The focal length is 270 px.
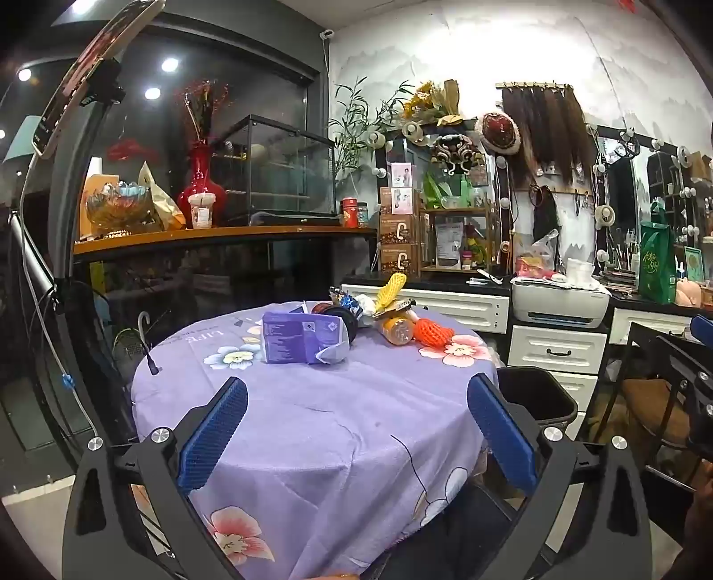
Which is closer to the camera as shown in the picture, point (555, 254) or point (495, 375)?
point (495, 375)

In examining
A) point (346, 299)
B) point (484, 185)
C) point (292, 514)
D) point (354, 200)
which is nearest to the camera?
point (292, 514)

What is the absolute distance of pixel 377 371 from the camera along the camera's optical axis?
0.44 m

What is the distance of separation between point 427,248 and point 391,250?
0.20m

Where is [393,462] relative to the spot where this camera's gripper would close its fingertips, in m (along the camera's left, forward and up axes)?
(-0.038, 0.119, -0.136)

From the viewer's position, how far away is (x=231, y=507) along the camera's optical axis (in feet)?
0.65

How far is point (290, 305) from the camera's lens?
92.0 centimetres

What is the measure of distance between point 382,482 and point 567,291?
0.92 m

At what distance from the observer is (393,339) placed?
53.9 centimetres

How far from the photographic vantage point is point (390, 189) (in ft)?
4.58

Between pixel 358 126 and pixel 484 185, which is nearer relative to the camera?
pixel 484 185

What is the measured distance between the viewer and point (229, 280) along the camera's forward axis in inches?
72.46

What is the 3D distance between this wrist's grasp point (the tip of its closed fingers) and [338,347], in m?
0.32

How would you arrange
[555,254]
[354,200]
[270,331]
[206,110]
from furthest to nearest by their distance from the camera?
1. [354,200]
2. [555,254]
3. [206,110]
4. [270,331]

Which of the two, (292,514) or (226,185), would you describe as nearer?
(292,514)

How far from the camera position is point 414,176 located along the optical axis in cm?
138.1

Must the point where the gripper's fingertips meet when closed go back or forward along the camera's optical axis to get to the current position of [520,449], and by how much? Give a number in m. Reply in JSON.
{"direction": "back", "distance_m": 0.069}

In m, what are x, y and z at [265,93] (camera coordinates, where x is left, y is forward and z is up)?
(0.609, 1.373, 1.372)

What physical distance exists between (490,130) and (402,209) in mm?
632

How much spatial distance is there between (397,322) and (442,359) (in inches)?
4.61

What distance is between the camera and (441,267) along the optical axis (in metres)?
1.27

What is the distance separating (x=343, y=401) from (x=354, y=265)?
149.3 centimetres

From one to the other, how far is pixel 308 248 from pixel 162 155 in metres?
1.17

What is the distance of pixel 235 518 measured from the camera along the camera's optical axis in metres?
0.19

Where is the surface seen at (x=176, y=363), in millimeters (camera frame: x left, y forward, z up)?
(361, 449, -127)

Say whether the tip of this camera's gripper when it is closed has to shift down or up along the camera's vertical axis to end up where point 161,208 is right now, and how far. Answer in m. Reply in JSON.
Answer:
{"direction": "up", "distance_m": 0.317}

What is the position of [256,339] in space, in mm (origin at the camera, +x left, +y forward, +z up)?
(234, 599, -93)
